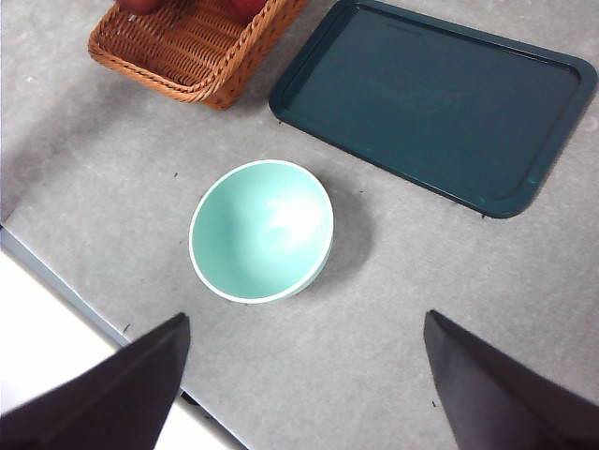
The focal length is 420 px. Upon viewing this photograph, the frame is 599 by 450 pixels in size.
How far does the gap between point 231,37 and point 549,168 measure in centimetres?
35.5

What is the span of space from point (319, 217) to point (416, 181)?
0.295ft

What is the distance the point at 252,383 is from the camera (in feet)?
1.128

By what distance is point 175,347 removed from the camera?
0.110m

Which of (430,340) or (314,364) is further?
(314,364)

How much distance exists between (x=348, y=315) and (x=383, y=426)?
83mm

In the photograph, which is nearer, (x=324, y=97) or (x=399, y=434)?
(x=399, y=434)

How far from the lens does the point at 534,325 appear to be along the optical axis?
30.6cm

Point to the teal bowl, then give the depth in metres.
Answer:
(262,230), 0.386 metres

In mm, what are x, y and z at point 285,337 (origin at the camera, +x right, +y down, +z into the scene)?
(-17, 94, 351)

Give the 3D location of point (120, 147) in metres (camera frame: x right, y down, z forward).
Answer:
(-0.211, -0.086, 0.480)

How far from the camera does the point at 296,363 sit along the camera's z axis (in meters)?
0.341

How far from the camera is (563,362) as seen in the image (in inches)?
11.54

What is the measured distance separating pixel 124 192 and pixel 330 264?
0.244 metres

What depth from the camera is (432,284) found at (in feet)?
1.100

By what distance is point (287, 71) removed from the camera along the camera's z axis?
0.447 meters

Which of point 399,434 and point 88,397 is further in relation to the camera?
point 399,434

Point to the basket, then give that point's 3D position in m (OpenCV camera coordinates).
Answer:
(193, 42), at (-0.133, -0.211, 0.495)

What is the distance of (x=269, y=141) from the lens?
0.429 metres
